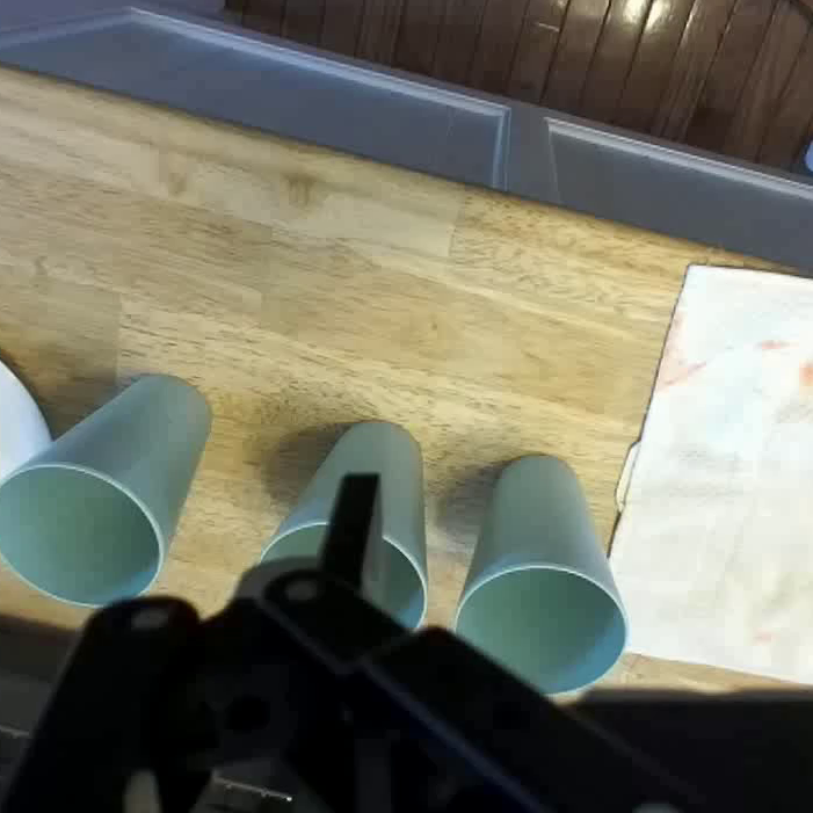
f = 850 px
(1) Width of the cup at (88, 503) please.
Solution: 81 mm
(2) What depth would a depth sensor at the camera report for the cup at (88, 503)?
Solution: 486 mm
(3) In the real world, how long is the cup at (88, 503)?
Solution: 123 mm
